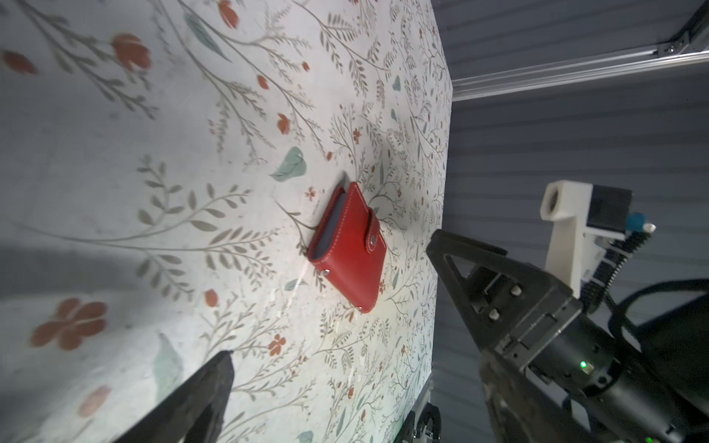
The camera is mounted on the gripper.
Work out how far the spot at x=533, y=355 is from the camera's viewpoint. Give it in inches.
6.9

Can you measure the spot at x=533, y=355 to the spot at x=180, y=311 in inches?
8.6

Is the gap between the camera and the spot at x=648, y=352 smaller than 4.7 inches? Return a boolean.
false

How far is the spot at x=210, y=280 from me, looking through this camera in inches?
4.9

